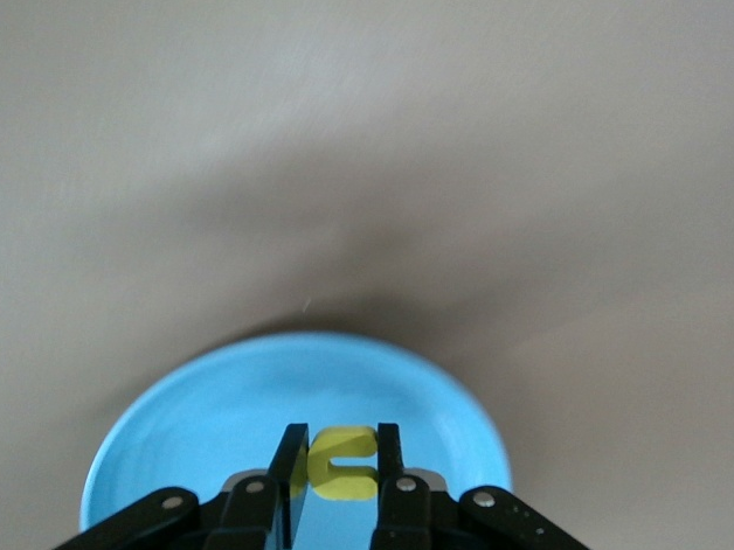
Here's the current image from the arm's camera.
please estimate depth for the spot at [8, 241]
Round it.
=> 18 centimeters or so.
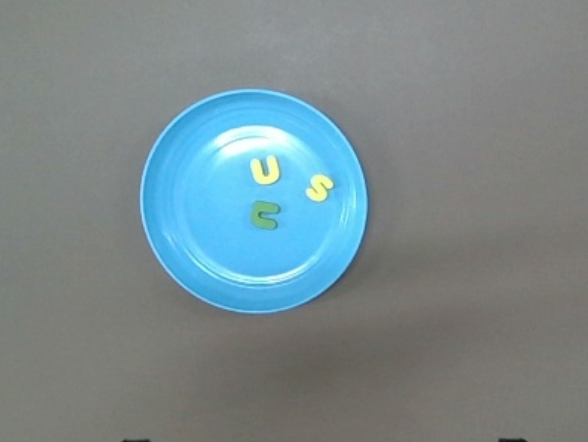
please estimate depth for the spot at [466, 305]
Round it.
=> 54 centimeters or so.
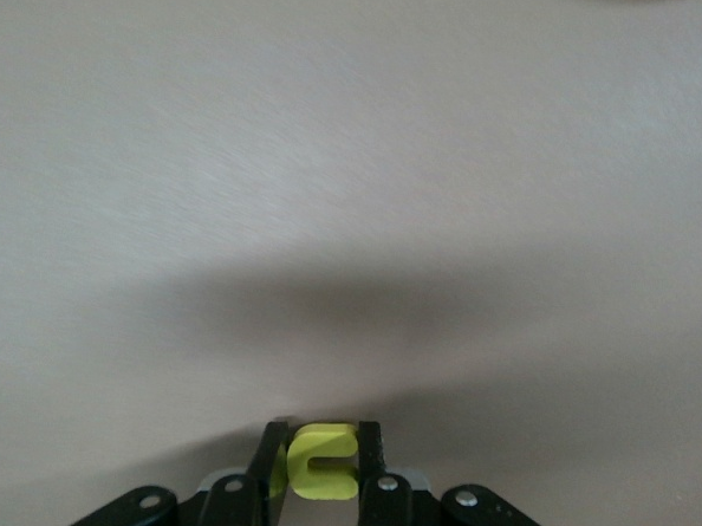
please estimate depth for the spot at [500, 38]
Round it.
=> 16 centimeters or so.
